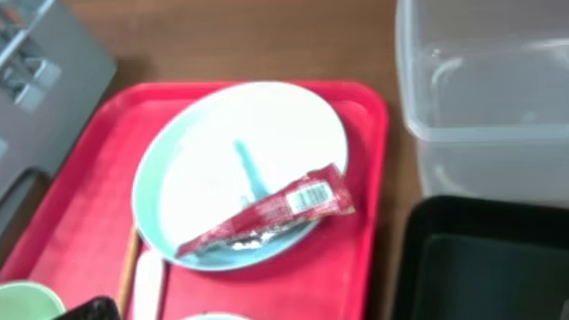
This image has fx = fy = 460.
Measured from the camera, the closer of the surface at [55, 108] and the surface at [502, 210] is the surface at [502, 210].
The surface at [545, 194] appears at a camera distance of 29.3 cm.
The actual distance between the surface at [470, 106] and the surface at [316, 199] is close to 16.1 cm.
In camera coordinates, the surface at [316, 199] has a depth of 33.2 cm.
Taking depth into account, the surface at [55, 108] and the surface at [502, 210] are 42.3 cm apart.
